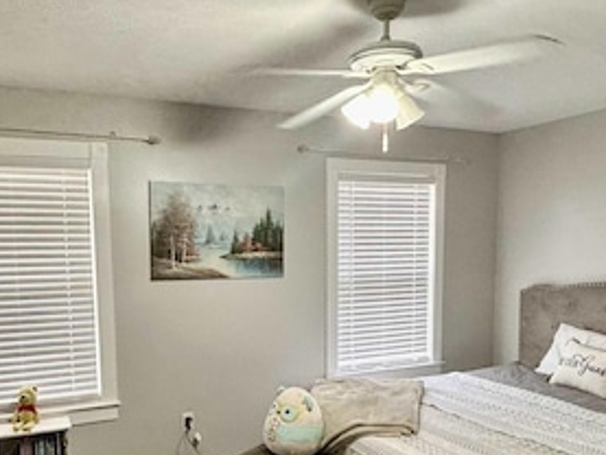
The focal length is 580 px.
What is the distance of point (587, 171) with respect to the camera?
424 cm

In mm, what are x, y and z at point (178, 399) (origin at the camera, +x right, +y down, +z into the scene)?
(-815, 1124, 3633)

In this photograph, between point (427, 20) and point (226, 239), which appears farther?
point (226, 239)

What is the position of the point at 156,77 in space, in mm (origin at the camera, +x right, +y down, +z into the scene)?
(-786, -769, 3195)

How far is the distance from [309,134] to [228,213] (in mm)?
805

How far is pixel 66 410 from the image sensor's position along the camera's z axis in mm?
3298

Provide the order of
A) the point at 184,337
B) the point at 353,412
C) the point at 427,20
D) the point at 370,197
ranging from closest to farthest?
the point at 427,20 < the point at 353,412 < the point at 184,337 < the point at 370,197

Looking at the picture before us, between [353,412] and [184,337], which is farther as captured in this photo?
[184,337]

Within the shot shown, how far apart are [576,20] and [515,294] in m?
2.65

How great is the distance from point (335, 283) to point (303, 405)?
53.5 inches

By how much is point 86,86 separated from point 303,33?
1393 mm

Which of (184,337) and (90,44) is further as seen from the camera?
(184,337)

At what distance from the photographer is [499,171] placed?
4933 millimetres

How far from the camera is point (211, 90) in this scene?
3.47 m

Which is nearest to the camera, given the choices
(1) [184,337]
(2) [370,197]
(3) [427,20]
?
(3) [427,20]

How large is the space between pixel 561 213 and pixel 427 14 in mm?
2524

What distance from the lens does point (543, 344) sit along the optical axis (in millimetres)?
4344

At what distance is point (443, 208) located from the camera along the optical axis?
4.65 metres

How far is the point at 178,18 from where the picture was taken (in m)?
2.42

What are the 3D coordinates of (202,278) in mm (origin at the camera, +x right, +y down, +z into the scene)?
(-657, 349, 3727)

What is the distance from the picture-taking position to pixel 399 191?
14.8ft

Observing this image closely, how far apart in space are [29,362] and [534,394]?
302cm

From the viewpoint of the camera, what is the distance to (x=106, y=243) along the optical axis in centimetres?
345
